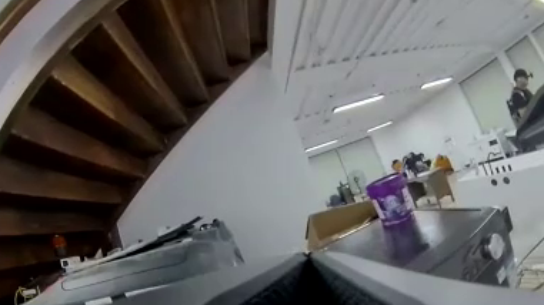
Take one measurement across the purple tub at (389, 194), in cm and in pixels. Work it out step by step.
True span ≈ 13.7 cm
Edges: (374, 207), (408, 194)
Span in pixels = sqrt((408 - 374)^2 + (207 - 194)^2) = 36 px
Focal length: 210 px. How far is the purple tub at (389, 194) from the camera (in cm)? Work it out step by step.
Depth = focal length * true span / span in pixels = 210 * 13.7 / 36 = 79.9 cm
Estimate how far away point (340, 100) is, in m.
4.111
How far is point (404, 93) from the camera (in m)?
4.734
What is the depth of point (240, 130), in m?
1.805
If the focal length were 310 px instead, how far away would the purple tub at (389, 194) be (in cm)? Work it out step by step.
Depth = focal length * true span / span in pixels = 310 * 13.7 / 36 = 118.0 cm
